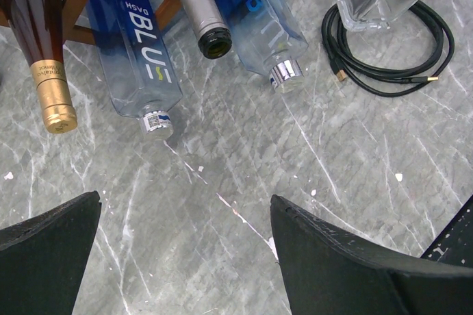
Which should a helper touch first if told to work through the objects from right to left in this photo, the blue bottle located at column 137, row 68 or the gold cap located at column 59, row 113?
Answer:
the blue bottle
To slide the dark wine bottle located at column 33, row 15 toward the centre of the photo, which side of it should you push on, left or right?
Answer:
left
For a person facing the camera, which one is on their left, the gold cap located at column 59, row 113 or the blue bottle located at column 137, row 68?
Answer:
the blue bottle
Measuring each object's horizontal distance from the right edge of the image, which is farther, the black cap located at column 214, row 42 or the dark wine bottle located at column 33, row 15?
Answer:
the dark wine bottle
